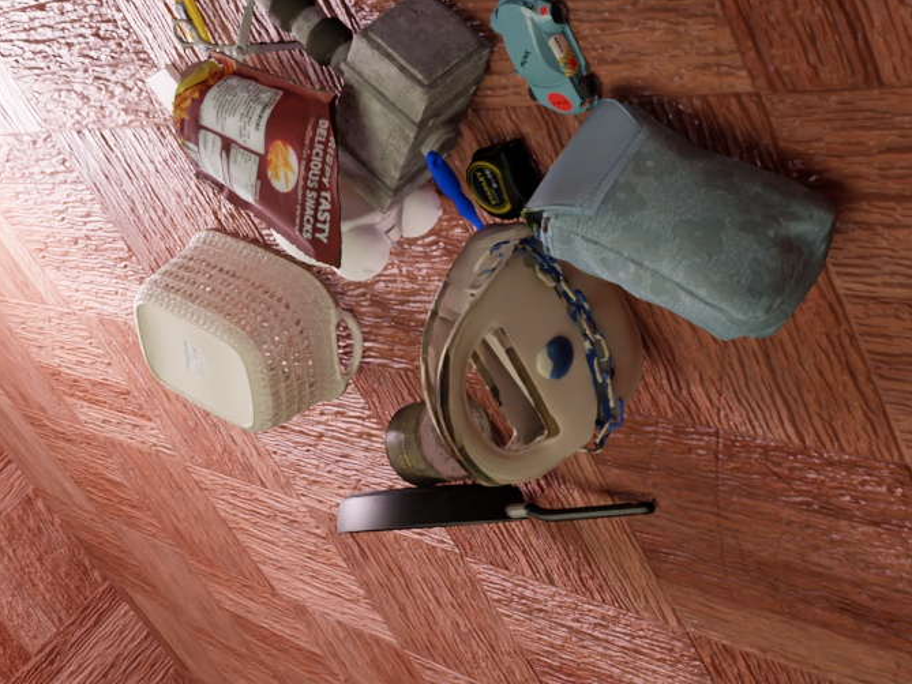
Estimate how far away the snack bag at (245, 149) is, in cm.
101.5
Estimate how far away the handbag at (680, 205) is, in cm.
84.3
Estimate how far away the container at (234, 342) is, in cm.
139.5
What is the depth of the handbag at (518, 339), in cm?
98.0
